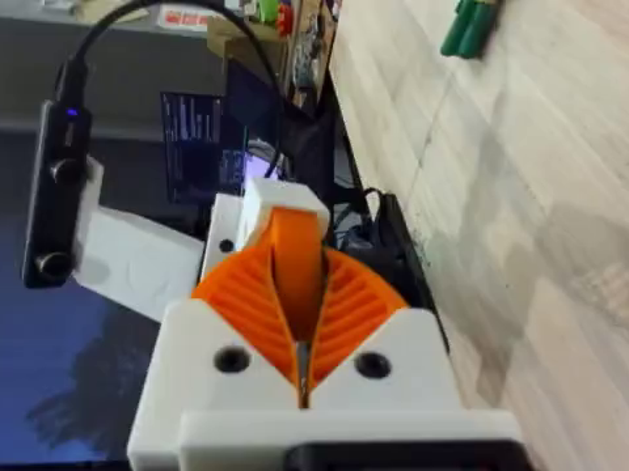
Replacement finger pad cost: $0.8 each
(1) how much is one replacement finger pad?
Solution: $0.8 each
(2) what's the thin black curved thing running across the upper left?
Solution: It's a black cable.
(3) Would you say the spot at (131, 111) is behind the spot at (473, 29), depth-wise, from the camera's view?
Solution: yes
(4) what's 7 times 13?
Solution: 7 times 13 is 91.
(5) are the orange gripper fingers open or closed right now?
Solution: The gripper is closed, with the fingers together.
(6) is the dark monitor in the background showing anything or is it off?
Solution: It's on, with text showing on the screen.
